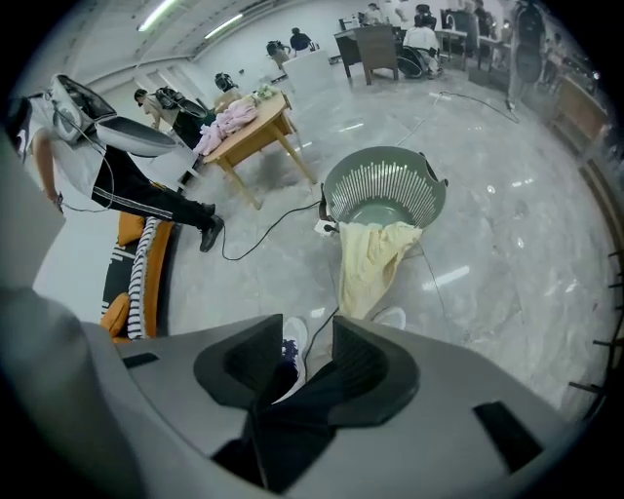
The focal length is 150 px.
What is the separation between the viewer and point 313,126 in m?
1.182

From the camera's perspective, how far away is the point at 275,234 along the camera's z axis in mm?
852

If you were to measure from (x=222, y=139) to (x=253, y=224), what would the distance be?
1.792ft

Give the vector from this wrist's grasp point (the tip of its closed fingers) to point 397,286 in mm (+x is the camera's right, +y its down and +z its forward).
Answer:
(362, 109, 420)

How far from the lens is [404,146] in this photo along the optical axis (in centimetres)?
73.2

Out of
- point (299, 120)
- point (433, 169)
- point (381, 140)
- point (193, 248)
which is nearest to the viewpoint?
point (433, 169)

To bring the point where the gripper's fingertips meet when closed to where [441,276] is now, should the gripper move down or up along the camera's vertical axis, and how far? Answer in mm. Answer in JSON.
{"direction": "down", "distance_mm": 70}

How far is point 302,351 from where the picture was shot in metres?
0.553

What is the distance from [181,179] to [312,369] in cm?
332.2

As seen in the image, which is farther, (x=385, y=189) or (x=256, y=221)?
(x=256, y=221)

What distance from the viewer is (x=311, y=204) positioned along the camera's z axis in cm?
82.7

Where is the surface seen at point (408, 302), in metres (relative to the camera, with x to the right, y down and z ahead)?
(0.387, 0.222, 0.488)

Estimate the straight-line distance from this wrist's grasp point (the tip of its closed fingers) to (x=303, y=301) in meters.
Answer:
0.579

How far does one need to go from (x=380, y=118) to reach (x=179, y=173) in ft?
9.657

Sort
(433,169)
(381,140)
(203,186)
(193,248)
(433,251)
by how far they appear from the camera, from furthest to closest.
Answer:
(203,186) → (193,248) → (381,140) → (433,169) → (433,251)

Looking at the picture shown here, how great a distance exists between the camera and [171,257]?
1.403 m

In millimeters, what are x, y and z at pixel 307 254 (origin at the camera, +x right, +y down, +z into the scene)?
(-3, 47, 723)

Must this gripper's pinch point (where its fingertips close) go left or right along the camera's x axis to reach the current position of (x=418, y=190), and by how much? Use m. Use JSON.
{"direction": "right", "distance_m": 0.392}

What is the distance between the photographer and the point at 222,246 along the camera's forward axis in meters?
1.024

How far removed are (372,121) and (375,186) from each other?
0.859 m

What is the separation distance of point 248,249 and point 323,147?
35.96 inches

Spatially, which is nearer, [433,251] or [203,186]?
[433,251]

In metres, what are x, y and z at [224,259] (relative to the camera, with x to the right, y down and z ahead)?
(-0.588, 0.102, 0.961)

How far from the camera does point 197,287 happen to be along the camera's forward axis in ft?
3.261

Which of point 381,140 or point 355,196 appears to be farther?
point 381,140

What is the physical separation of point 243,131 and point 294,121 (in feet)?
4.046

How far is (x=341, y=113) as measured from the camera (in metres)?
1.113
